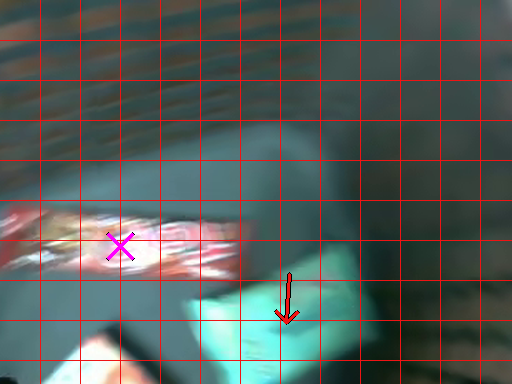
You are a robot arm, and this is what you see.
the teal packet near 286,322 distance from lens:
35.6 centimetres.
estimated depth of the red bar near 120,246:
34.7 centimetres.
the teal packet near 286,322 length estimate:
14.1 centimetres.
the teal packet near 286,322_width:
7.9 centimetres.
